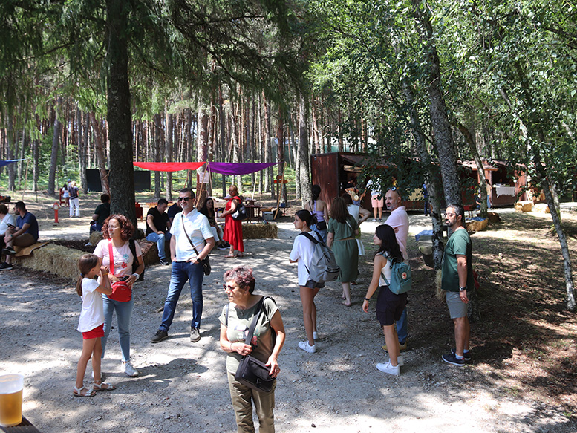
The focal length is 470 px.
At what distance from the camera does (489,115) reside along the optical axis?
297 inches

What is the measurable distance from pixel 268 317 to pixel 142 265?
2.17m

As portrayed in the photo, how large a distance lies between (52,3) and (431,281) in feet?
29.4

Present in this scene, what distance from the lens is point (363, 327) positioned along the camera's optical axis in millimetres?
6130

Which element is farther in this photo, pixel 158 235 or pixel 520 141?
pixel 158 235

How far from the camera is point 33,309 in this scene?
680 cm

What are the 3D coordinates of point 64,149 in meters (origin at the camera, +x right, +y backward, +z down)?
(-22.74, -47.78, -6.80)

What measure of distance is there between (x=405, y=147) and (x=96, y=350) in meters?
5.75

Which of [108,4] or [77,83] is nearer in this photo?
[108,4]

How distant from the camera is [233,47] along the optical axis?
1147cm

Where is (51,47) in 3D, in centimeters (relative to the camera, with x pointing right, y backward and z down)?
(-511, -1011, -363)

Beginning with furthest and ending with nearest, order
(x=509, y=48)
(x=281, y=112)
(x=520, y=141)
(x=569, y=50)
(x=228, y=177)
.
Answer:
(x=228, y=177) → (x=281, y=112) → (x=569, y=50) → (x=520, y=141) → (x=509, y=48)

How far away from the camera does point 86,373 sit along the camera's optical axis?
15.0 feet

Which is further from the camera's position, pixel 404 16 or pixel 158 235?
pixel 158 235

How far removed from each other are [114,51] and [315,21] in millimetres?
4719

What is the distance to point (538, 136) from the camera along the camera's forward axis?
302 inches

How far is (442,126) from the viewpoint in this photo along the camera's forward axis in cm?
640

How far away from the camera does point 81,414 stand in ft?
12.5

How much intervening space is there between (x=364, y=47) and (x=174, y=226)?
4.44 metres

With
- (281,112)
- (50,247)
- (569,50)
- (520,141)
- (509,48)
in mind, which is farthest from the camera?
(281,112)

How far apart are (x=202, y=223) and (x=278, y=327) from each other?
2.77m

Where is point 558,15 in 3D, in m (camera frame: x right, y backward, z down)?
(3.23, -5.66, -2.41)

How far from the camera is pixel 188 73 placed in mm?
10986
